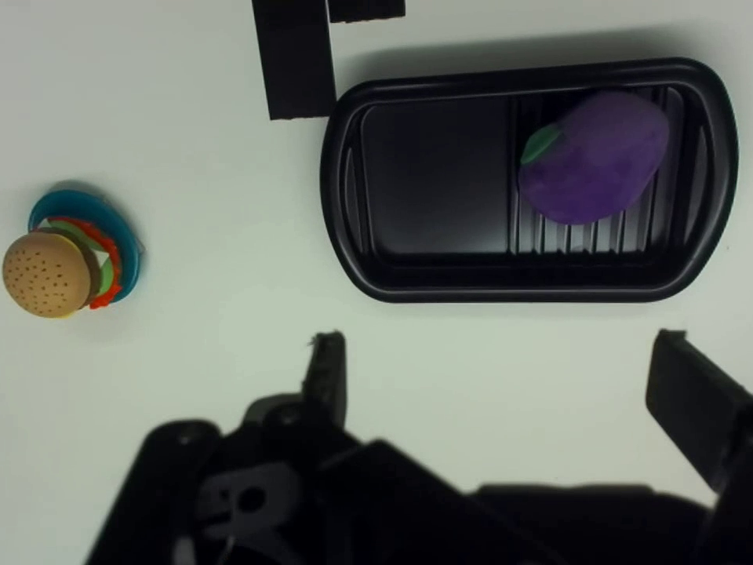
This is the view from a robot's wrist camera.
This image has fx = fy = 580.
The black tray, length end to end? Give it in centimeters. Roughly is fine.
26 cm.
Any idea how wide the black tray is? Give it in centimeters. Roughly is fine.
16 cm.
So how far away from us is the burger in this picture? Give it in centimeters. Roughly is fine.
43 cm.
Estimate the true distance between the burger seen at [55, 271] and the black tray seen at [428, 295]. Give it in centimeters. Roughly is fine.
28 cm.
